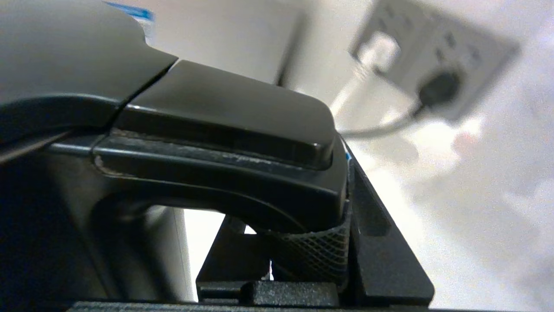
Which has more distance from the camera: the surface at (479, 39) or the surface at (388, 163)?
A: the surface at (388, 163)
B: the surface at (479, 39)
A
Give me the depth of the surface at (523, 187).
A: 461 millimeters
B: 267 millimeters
B
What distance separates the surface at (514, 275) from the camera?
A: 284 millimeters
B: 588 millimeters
A
